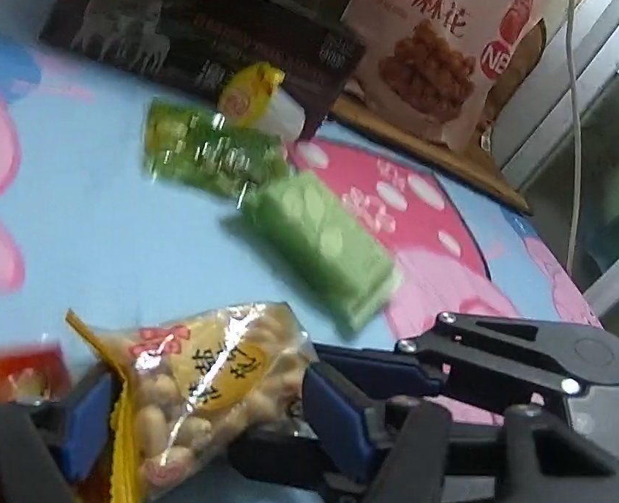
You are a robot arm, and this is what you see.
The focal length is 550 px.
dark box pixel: 200,31
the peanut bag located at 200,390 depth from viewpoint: 14 centimeters.
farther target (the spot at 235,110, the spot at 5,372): The spot at 235,110.
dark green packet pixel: 215,156
